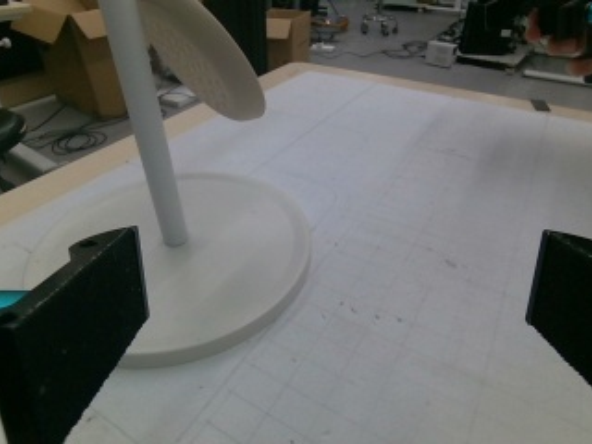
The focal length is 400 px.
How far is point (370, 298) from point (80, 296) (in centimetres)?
23.6

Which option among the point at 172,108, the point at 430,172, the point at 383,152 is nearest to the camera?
the point at 430,172

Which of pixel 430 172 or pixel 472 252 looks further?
pixel 430 172

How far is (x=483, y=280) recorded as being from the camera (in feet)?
0.97

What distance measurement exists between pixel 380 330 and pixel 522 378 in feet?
0.28

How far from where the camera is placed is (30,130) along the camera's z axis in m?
2.15

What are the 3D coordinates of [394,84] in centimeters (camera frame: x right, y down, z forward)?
(16.9, -23.5, 68.3)

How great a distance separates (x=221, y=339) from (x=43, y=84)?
9.278 ft

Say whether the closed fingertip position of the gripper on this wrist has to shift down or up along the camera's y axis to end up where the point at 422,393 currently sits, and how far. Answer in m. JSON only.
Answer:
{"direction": "down", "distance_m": 0.089}

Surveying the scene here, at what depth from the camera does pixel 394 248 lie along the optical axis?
0.33 metres

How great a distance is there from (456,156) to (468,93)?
0.867 feet

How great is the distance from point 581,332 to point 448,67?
352.4cm

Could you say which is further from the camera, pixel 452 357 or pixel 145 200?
pixel 145 200

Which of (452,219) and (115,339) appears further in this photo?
(452,219)

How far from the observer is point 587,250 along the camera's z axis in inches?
3.03

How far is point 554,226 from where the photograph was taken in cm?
35.0

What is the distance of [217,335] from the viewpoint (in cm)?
24.3

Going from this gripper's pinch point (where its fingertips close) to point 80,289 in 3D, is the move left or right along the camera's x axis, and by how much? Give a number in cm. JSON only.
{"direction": "left", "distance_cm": 4.6}

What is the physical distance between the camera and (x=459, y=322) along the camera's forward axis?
0.27 metres

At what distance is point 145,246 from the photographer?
0.31 m

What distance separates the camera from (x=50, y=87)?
2499 mm

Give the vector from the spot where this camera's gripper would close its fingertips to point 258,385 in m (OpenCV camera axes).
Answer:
(-0.031, 0.086, 0.114)

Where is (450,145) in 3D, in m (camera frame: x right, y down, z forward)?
(0.185, -0.092, 0.479)

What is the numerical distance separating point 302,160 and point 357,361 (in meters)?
0.26

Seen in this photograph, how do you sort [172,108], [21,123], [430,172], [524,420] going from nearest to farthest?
[524,420], [430,172], [21,123], [172,108]

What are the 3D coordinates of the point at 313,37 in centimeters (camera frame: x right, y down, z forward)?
(16.7, -174.5, 379.4)

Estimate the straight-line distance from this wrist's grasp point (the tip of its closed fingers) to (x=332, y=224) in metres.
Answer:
0.24
